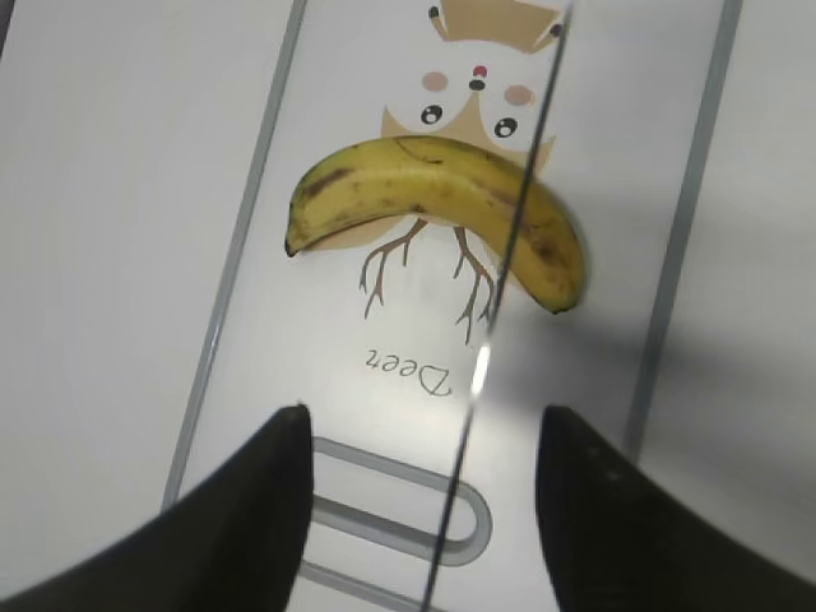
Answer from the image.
Does the banana at (446, 179) appear on the left or right relative to the tool tip?
Answer: right
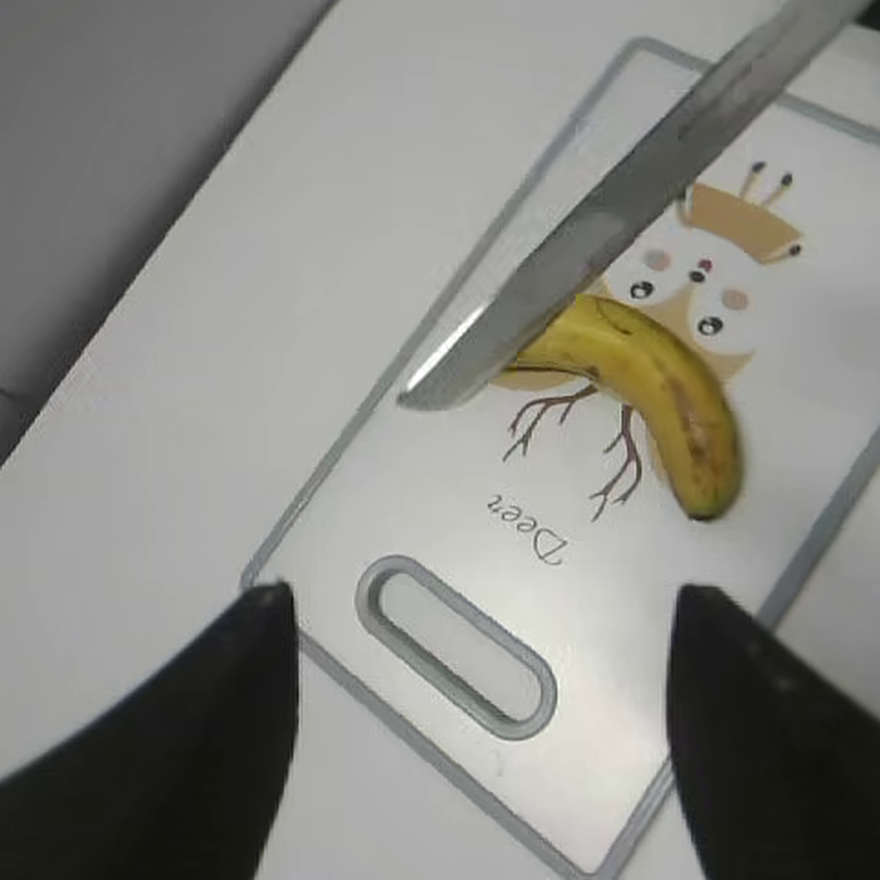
Does the banana at (602, 340) appear on the left or right relative to the tool tip?
Answer: right
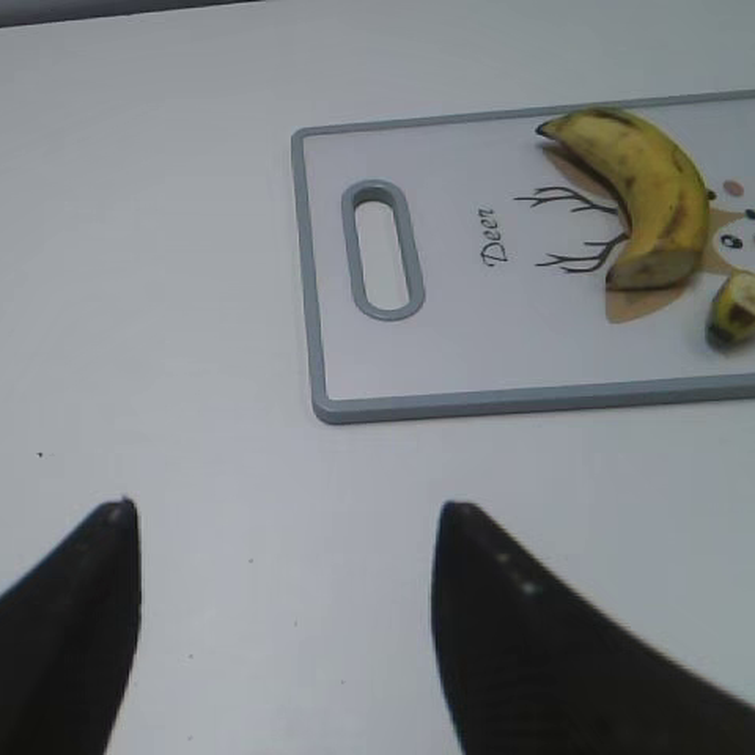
Does the banana at (655, 180) appear on the left or right relative to the tool tip?
Answer: right
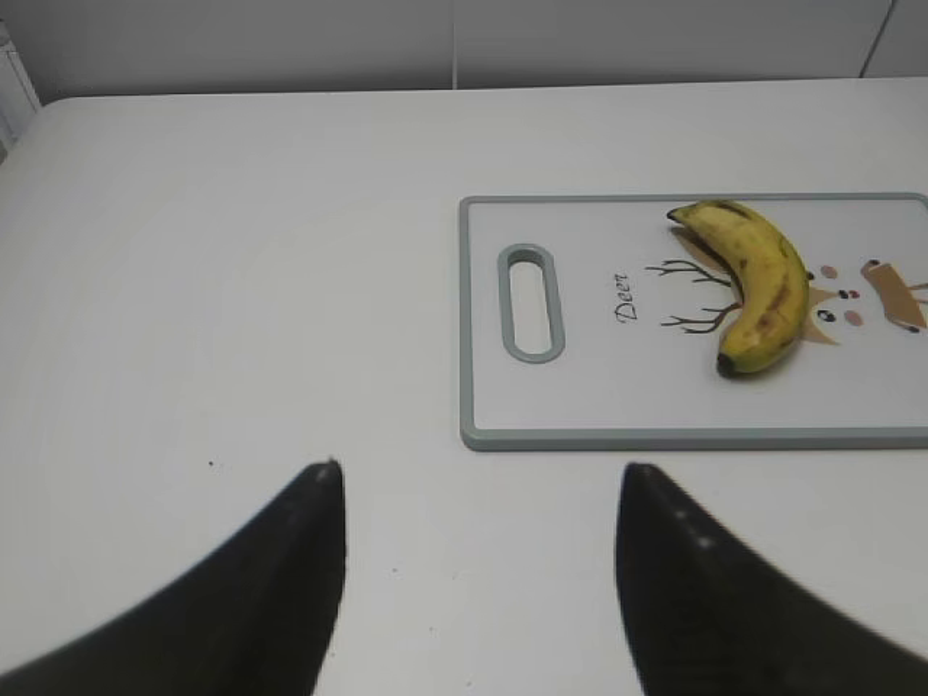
Does the banana at (769, 268) appear on the left or right relative to the tool tip?
Answer: right
